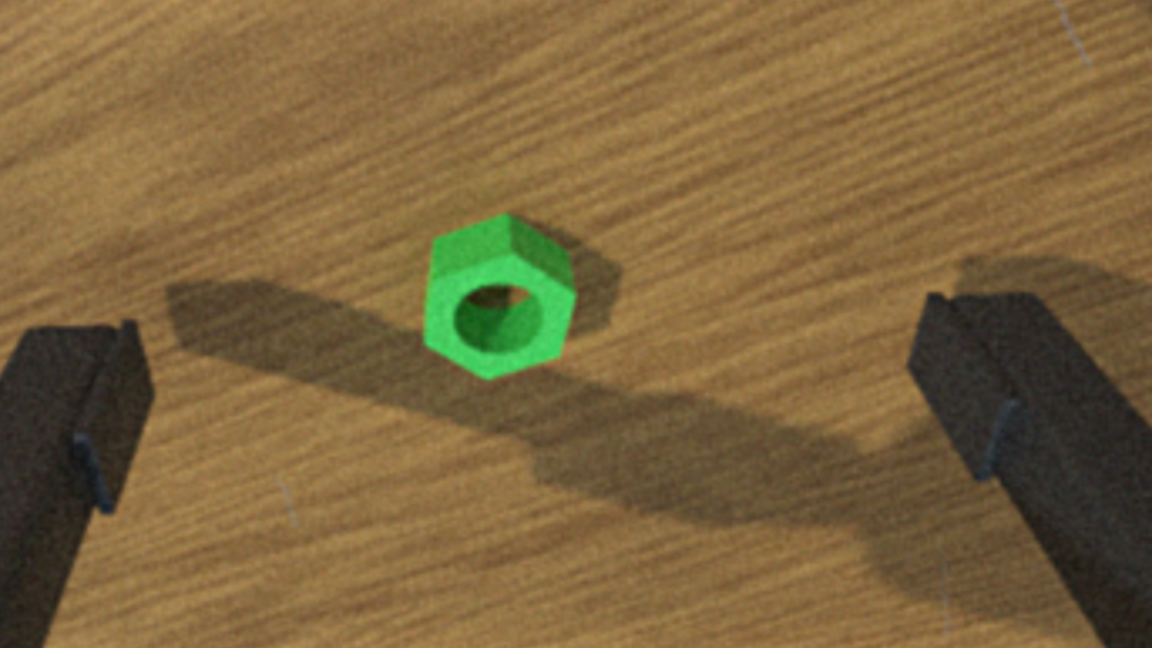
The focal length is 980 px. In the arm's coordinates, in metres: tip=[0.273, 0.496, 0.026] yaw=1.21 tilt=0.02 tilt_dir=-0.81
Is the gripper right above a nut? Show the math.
Nut: pixel (512, 327)
Spot straight below the gripper: (525, 276)
Offset right in the picture ~ -0.002 m
Offset up in the picture ~ -0.005 m
Picture right, in the arm's axes = (cos(yaw), sin(yaw)) = (cos(1.21), sin(1.21)) = (0.353, 0.936)
Picture up, in the arm's axes = (-sin(yaw), cos(yaw)) = (-0.936, 0.353)
Move = offset right * picture right + offset up * picture up = -0.002 * (0.353, 0.936) + (-0.005) * (-0.936, 0.353) = (0.004, -0.004) m
Target = tip + move = (0.273, 0.496) + (0.004, -0.004) = (0.277, 0.492) m
Length of the move = sqrt(0.004**2 + (-0.004)**2) = 0.006 m
Lined up (within 0.02 m)? 0.006 < 0.02, so yes
